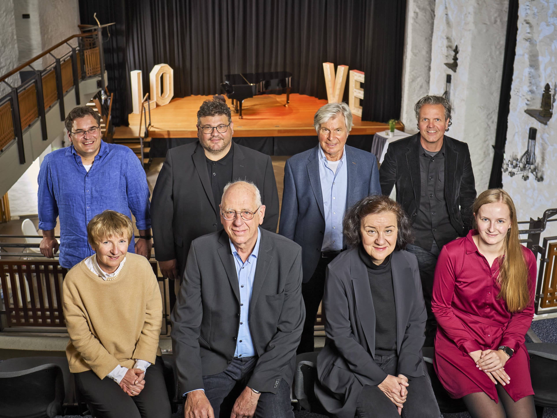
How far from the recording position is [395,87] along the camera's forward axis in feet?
34.8

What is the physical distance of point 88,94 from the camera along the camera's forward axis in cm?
927

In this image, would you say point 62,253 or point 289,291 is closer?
point 289,291

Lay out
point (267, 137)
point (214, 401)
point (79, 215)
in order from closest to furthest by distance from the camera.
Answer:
point (214, 401), point (79, 215), point (267, 137)

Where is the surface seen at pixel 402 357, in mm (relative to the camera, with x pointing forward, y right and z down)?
(2262, 519, 619)

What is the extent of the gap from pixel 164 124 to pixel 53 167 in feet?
26.0

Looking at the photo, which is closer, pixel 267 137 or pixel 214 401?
pixel 214 401

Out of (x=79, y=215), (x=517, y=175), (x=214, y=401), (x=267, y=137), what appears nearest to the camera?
(x=214, y=401)

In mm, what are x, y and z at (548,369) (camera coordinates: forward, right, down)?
(2406, 1199, 712)

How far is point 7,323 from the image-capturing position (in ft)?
11.6

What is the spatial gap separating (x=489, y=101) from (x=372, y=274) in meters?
5.66

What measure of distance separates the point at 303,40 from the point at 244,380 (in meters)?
11.3

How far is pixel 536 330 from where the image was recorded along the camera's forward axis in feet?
11.0

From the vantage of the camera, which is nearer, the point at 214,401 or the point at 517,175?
the point at 214,401

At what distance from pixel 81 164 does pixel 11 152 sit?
153 inches

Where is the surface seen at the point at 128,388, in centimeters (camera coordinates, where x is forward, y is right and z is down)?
(227, -63, 75)

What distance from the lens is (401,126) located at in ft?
33.9

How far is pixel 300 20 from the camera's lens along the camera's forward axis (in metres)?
12.6

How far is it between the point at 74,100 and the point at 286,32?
19.4 ft

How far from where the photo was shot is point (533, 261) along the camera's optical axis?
251 cm

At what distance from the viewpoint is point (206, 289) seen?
225 cm

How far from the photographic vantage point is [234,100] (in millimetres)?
12117

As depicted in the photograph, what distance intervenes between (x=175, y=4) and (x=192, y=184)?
10.8 m
